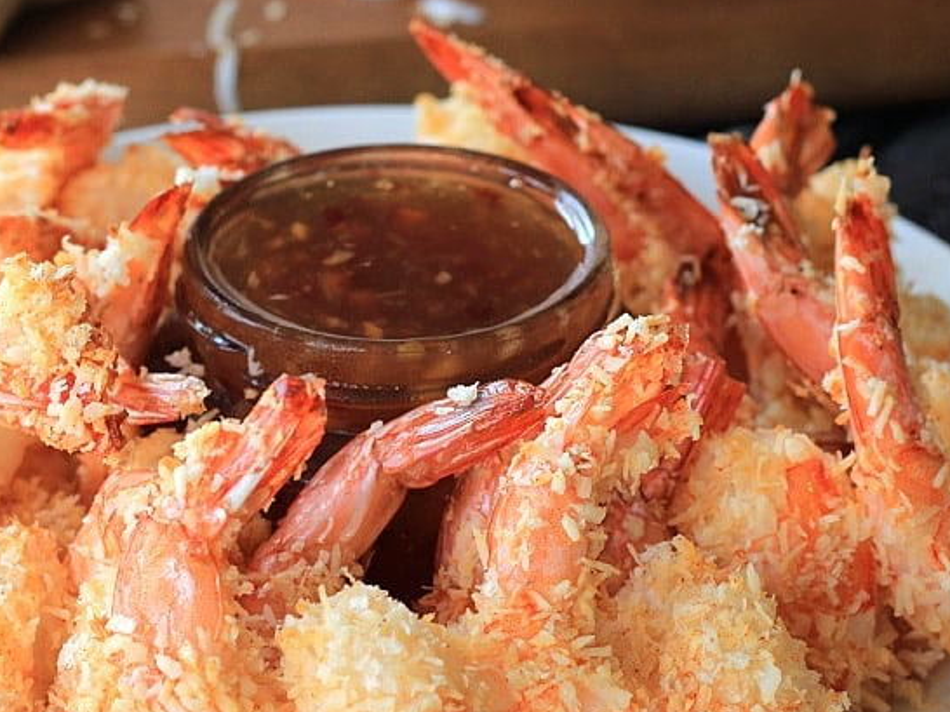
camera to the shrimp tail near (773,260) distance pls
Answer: 46.9 cm
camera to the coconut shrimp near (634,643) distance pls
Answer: 42.5 cm
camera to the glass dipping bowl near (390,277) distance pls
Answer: 47.3 cm
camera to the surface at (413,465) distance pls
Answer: 42.4 cm
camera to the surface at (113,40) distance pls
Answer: 66.3 cm
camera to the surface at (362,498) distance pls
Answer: 42.7 cm
